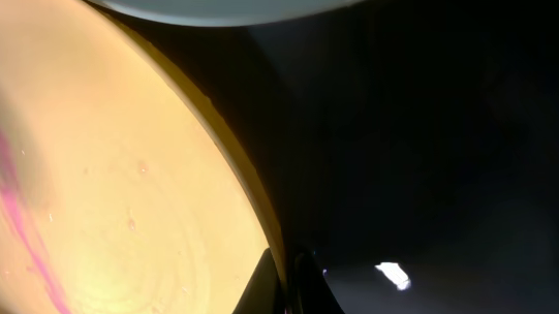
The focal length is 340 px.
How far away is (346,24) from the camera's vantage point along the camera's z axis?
0.243 ft

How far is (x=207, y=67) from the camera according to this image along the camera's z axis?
0.297ft

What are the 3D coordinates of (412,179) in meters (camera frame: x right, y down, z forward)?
(0.033, 0.005, 0.082)

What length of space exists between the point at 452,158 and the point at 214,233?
73 mm

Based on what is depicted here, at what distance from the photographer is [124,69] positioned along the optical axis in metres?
0.100

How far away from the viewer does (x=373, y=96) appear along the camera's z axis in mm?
78

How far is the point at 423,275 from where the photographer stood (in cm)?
9.0

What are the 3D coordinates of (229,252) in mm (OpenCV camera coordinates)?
(-16, 31, 110)

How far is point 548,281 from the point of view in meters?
0.080

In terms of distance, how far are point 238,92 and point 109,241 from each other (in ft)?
0.279

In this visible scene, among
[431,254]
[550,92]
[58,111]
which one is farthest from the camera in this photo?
[58,111]

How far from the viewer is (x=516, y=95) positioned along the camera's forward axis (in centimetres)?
6.9

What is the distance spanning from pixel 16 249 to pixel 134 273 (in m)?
0.071

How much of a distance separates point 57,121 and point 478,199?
5.34 inches

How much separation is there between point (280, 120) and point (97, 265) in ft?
0.347

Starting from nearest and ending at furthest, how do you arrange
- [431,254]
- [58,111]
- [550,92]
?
[550,92] → [431,254] → [58,111]

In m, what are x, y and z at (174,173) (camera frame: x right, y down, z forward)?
(-0.034, 0.005, 0.107)

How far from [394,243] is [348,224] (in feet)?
0.042

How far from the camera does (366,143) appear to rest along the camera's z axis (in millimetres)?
82

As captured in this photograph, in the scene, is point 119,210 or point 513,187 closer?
point 513,187

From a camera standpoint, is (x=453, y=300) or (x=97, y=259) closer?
(x=453, y=300)

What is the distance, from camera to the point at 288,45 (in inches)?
3.16
